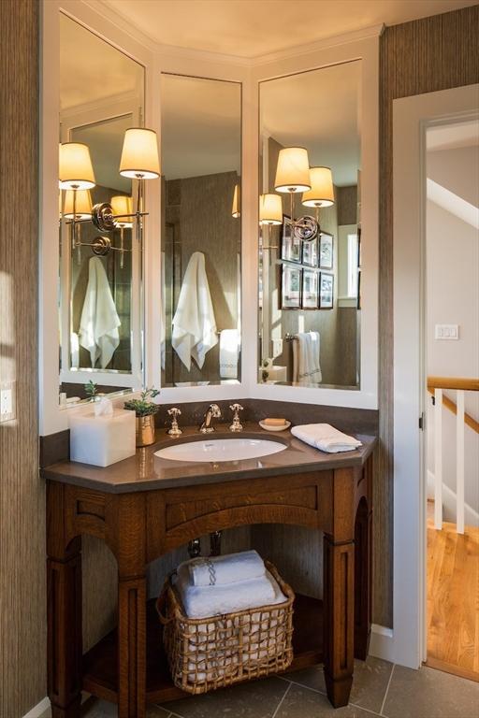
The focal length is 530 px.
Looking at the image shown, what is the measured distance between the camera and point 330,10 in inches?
76.9

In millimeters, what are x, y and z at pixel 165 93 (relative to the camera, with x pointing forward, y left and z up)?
(2201, 310, 1106)

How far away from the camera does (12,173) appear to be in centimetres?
157

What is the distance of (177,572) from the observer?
6.27 feet

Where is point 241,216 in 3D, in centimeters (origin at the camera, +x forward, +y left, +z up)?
(235, -1, 63)

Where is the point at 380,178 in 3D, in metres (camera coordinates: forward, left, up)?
(2.12, -0.57, 0.73)

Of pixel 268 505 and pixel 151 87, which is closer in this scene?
pixel 268 505

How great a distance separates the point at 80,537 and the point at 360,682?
1.19 meters

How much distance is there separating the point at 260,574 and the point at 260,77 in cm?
204

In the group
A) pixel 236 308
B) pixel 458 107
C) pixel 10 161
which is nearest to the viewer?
pixel 10 161

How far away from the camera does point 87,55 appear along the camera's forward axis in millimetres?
1895

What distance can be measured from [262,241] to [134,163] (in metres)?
0.66

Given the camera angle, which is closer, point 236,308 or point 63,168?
point 63,168

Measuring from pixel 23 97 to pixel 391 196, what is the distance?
4.47ft

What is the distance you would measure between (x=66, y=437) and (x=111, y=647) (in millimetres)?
796

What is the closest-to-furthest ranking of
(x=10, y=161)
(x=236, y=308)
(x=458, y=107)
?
1. (x=10, y=161)
2. (x=458, y=107)
3. (x=236, y=308)

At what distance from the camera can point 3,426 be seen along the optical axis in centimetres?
155

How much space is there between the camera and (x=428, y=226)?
418 cm

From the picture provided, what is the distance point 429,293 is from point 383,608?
276cm

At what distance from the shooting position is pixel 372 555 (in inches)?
85.1

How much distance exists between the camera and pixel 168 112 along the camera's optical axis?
2.21 metres

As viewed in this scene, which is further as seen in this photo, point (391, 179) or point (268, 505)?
point (391, 179)

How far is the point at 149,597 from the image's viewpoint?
221cm
